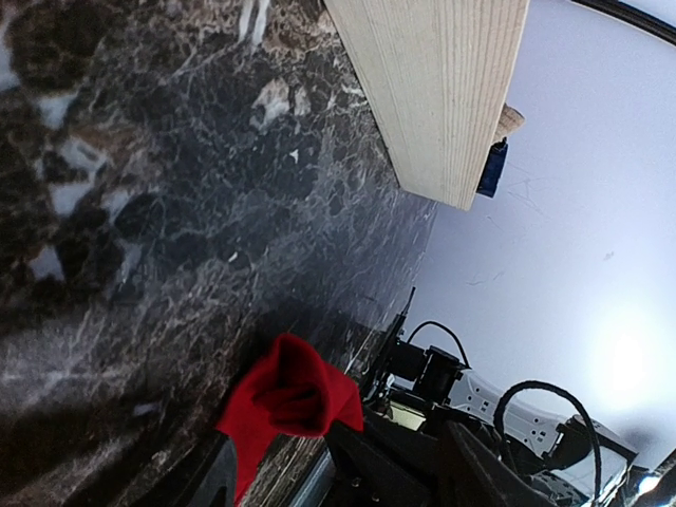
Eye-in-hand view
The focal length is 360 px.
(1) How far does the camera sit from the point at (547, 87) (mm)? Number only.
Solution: 581
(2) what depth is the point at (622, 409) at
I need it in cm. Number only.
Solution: 65
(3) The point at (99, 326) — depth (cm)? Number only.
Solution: 6
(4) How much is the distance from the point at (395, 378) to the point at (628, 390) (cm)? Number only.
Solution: 62
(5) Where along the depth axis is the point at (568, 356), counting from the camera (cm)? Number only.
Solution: 69
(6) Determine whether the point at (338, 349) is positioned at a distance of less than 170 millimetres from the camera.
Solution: nope
